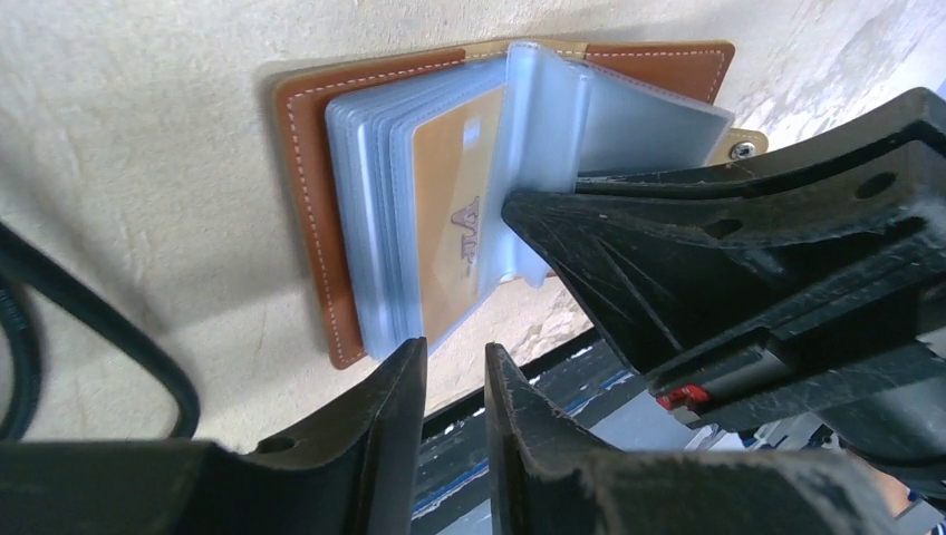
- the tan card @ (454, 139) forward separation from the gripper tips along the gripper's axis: 39mm
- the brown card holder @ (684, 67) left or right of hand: right
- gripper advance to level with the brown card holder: 110mm
